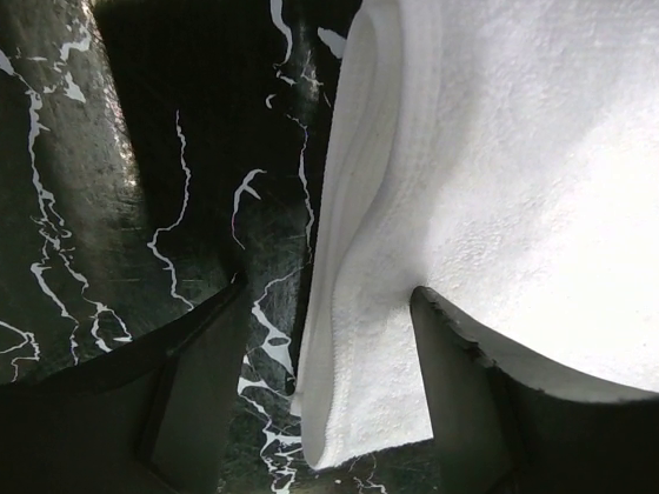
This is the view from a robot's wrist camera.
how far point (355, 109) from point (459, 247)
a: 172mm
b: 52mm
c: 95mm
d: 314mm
b
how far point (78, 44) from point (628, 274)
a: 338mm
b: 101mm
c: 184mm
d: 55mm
c
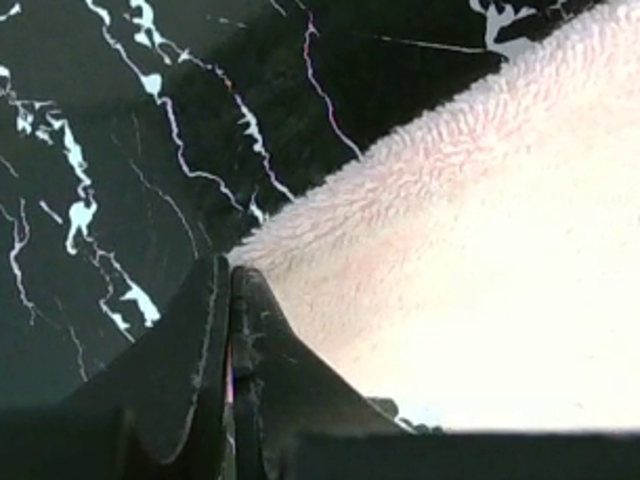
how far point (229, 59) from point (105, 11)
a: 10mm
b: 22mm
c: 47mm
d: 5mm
c
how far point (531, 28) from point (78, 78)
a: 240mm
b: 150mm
b
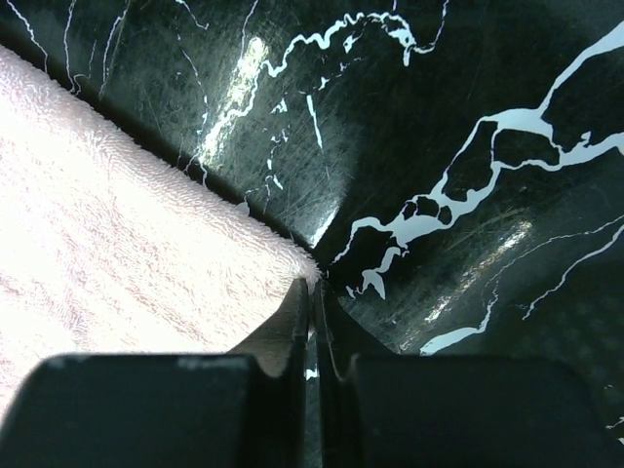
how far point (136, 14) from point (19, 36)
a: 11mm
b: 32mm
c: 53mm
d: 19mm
c
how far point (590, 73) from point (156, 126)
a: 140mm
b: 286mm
a
